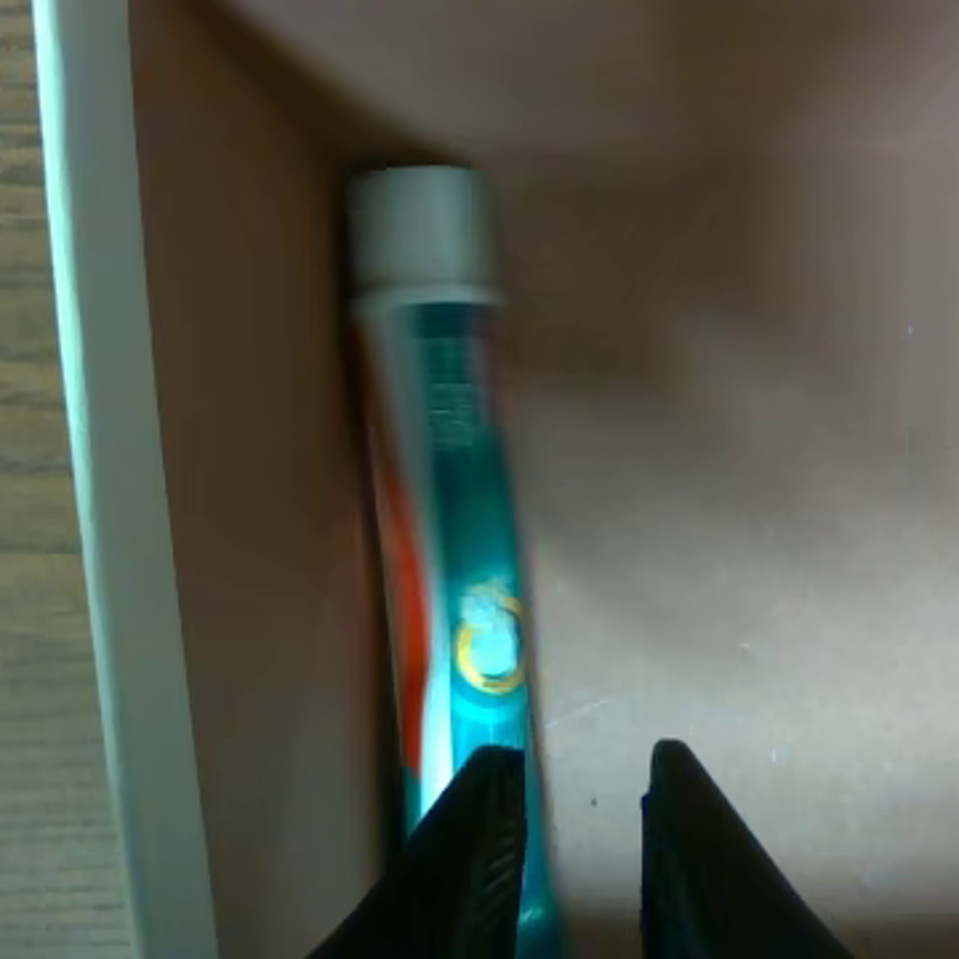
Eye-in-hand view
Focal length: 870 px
What is the depth value of the white cap? In centimetres, please. Round it. Return JSON.
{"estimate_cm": 14}
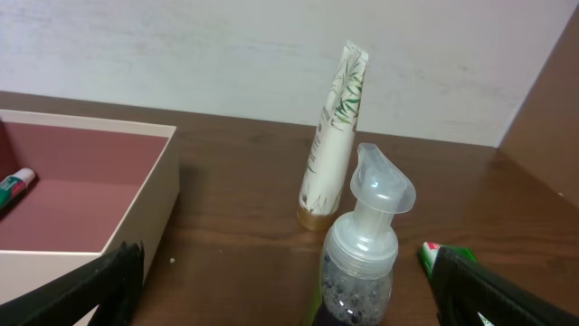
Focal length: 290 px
What is the depth value of the bottle at x=360, y=244? In centimetres, please. Round it. Return JSON.
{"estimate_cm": 17}
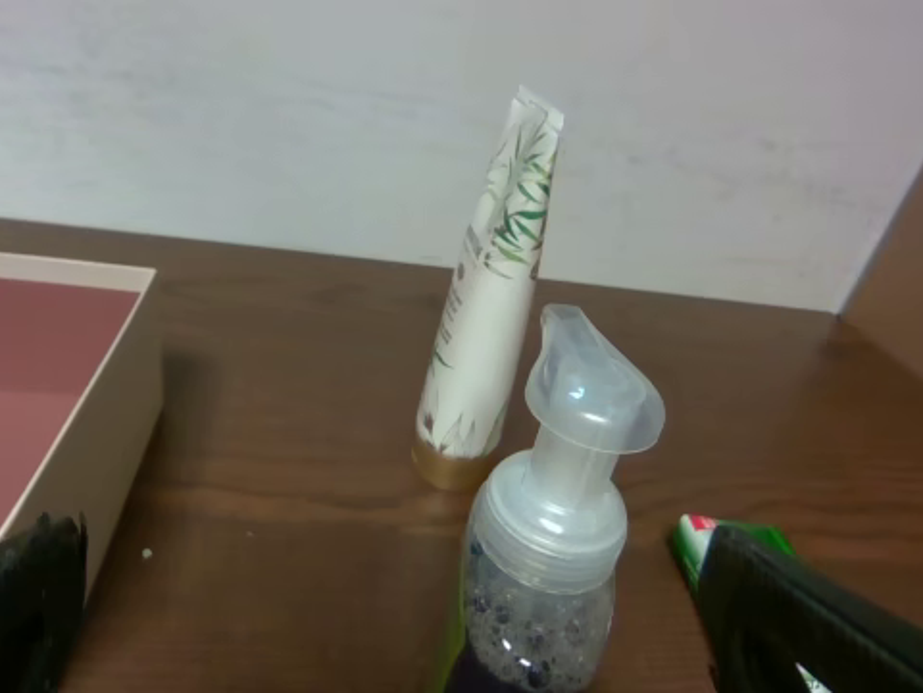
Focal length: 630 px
What is the depth value of the bottle at x=547, y=520? In centimetres, please. Round it. Return JSON.
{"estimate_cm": 17}
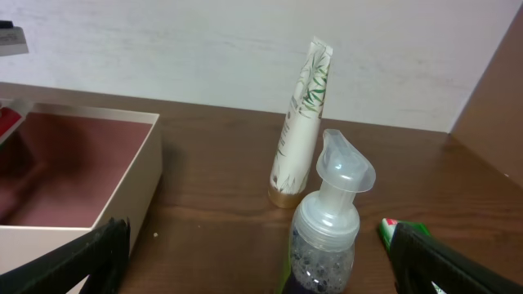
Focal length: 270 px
What is the depth value of the bottle at x=325, y=220? In centimetres, please. Round it. Return JSON.
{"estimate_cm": 17}
